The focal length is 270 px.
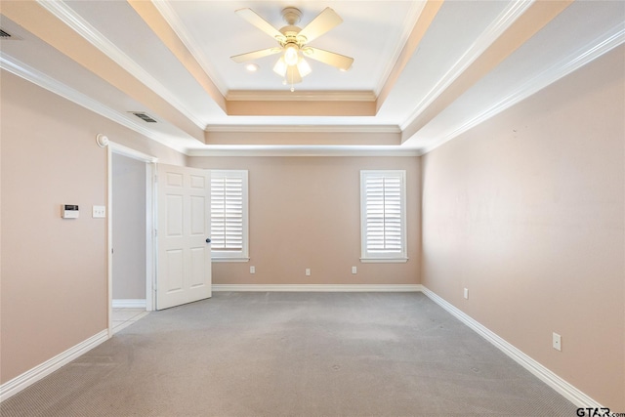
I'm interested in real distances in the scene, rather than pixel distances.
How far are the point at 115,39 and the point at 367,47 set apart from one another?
2168 millimetres

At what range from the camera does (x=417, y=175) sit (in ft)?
16.2

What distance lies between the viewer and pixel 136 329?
129 inches

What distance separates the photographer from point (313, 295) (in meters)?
4.64

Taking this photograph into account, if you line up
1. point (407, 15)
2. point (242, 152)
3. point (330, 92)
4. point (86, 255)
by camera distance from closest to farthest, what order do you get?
1. point (407, 15)
2. point (86, 255)
3. point (330, 92)
4. point (242, 152)

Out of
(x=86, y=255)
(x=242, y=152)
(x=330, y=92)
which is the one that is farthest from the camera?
(x=242, y=152)

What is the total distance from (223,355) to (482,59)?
3.54m

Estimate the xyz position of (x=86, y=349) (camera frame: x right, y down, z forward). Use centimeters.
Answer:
(-225, 140, 269)

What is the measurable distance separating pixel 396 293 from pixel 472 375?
95.6 inches

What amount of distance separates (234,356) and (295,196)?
113 inches

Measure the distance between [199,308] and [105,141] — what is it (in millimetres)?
2529

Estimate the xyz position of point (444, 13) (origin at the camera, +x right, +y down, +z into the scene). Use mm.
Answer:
(901, -1330, 1839)

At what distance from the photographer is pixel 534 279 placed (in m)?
2.35

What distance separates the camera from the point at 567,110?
203 centimetres

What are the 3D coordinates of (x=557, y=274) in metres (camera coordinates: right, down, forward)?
(1.93, 0.52, 2.13)

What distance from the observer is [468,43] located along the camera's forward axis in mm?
2197

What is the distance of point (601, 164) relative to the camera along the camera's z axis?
1803 millimetres

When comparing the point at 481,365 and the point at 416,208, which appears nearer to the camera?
the point at 481,365

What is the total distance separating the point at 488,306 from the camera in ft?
9.70

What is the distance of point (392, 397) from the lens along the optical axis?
204 cm

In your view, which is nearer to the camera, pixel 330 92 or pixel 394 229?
pixel 330 92

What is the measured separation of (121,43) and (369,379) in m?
3.41

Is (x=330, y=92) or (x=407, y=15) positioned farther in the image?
(x=330, y=92)
